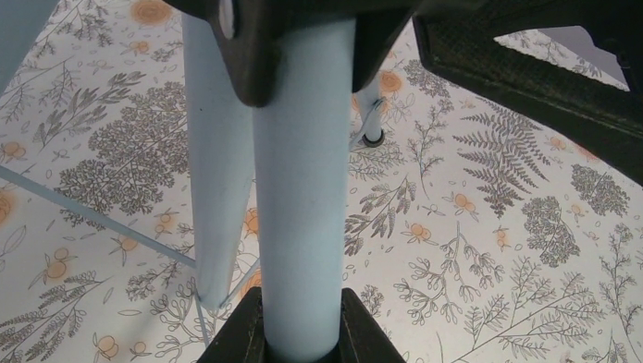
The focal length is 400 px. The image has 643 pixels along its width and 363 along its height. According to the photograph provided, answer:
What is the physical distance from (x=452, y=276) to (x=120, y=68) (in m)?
0.337

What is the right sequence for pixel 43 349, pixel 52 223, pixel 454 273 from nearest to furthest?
pixel 43 349
pixel 52 223
pixel 454 273

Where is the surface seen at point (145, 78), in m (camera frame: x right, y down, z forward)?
(-0.159, -0.094, 0.348)

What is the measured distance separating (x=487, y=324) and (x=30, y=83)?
0.417 meters

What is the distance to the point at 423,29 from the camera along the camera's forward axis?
0.262 feet

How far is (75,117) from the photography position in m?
0.311

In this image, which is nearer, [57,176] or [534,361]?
[57,176]

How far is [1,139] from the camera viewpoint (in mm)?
287

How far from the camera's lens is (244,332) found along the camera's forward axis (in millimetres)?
67

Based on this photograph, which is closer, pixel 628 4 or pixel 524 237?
pixel 628 4

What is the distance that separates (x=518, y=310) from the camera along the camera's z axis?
0.330 metres

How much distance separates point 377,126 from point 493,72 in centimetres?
29.7

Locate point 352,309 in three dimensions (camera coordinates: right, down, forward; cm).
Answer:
(0.5, 2.3, 7.3)

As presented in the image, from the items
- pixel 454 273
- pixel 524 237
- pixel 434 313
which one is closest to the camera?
pixel 434 313

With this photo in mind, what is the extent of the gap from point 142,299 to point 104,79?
19.8cm

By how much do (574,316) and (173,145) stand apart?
0.355 metres

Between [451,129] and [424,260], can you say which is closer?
[424,260]

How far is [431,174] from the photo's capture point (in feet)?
1.233

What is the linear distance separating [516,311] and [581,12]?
0.935 ft

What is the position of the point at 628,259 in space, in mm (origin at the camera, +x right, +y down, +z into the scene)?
(279, 70, 384)

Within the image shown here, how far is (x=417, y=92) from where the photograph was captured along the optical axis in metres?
0.426

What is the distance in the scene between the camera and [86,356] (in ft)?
0.779

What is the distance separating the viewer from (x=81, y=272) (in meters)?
0.259
